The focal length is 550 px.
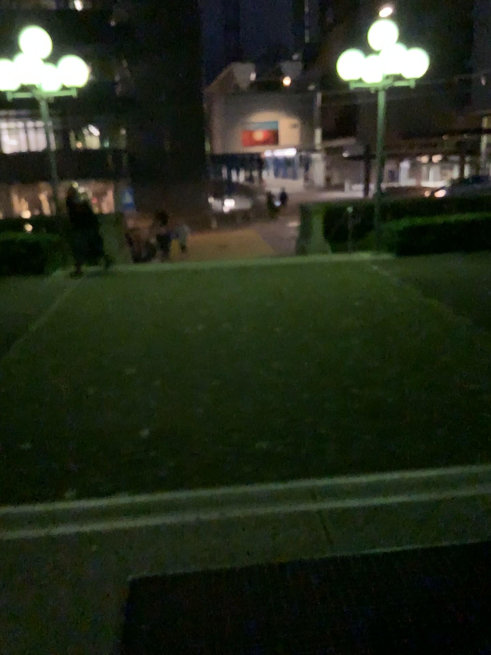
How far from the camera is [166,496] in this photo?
2664mm

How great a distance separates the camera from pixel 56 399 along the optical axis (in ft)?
15.5

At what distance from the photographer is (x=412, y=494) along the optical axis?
8.44ft

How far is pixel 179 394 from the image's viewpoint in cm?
478

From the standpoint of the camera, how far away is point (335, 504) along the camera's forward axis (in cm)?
251

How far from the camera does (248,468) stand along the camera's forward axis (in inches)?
141

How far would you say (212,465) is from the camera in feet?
11.9

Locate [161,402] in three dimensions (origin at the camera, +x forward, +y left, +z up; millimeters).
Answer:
(4648, 698, -682)

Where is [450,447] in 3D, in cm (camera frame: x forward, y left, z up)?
(366, -136, -84)

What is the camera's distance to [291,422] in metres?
4.20

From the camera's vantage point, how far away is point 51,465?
367 centimetres

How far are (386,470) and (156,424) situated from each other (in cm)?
177

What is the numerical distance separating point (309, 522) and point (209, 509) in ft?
1.48

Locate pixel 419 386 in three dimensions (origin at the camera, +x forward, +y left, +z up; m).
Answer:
(4.72, -1.49, -0.56)
